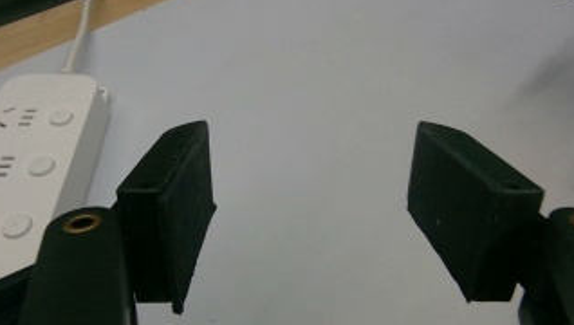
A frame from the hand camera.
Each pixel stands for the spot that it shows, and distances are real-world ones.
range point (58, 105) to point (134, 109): 6 cm
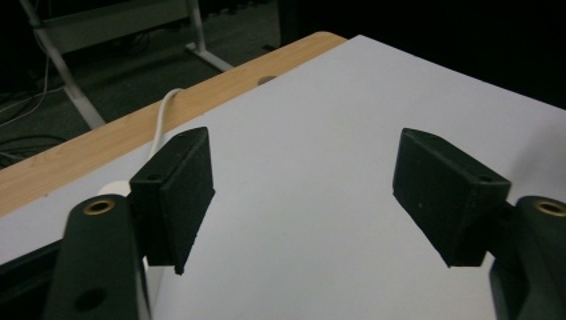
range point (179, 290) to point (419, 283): 21 cm
